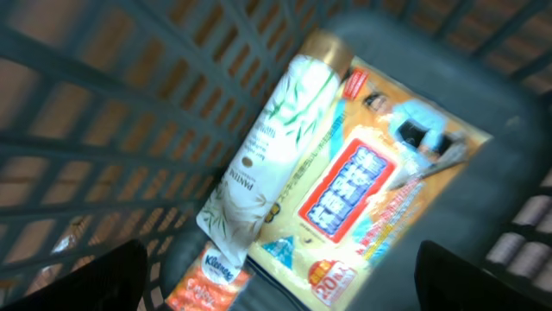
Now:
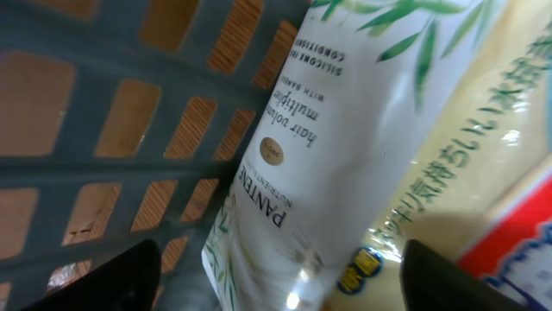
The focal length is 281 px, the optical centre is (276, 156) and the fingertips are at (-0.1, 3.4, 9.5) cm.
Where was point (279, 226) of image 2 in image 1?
[250, 190]
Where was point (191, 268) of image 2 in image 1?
[188, 227]
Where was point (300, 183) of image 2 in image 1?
[259, 173]
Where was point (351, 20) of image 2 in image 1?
[278, 121]
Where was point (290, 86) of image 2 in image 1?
[255, 139]
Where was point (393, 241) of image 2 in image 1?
[285, 198]
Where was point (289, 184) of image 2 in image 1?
[254, 174]
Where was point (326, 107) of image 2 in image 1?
[269, 147]
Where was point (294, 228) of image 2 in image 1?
[256, 189]
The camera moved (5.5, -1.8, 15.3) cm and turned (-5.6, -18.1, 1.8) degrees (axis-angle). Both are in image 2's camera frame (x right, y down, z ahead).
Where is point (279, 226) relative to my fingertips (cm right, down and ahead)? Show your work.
Same point in image 1: (250, 190)
Lens distortion: small
With the camera's turn undone = (250, 190) rotated by (5.6, 18.1, -1.8) degrees = (341, 162)
Parallax in y = 162 - 226 = -64 px
Pixels from centre = 162 - 156 = 6 px
Depth = (focal length * move down - pixels from centre * move ahead) / parallax = (281 * (-1.8) - 6 * 15.3) / (-64) = (-505.8 - 91.8) / (-64) = -597.6 / (-64) = 9.3 cm
Right of the camera = (x - centre x) * depth / focal length = (279 - 276) * 9.3 / 281 = 0.1 cm
Down from the camera = (y - centre y) * depth / focal length = (226 - 156) * 9.3 / 281 = 2.3 cm
Offset = (right, down, depth) - fingertips = (0.1, 2.3, 9.3) - (-0.1, 3.4, 9.5) = (0.2, -1.1, -0.2) cm
Between the fingers? maybe
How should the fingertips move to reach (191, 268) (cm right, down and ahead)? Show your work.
Same point in image 1: (188, 227)
Lens distortion: small
With the camera's turn undone = (188, 227) rotated by (5.6, 18.1, -1.8) degrees = (282, 197)
Parallax in x = 282 - 191 = 91 px
Pixels from centre = 282 - 276 = 6 px
Depth = (focal length * move right - pixels from centre * move ahead) / parallax = (281 * 5.5 - 6 * 15.3) / 91 = (1545.5 - 91.8) / 91 = 1453.7 / 91 = 16.0 cm
Right of the camera = (x - centre x) * depth / focal length = (191 - 276) * 16.0 / 281 = -4.8 cm
Down from the camera = (y - centre y) * depth / focal length = (268 - 156) * 16.0 / 281 = 6.4 cm
Offset = (right, down, depth) - fingertips = (-4.8, 6.4, 16.0) - (-0.1, 3.4, 9.5) = (-4.7, 3.0, 6.5) cm
Between the fingers? no
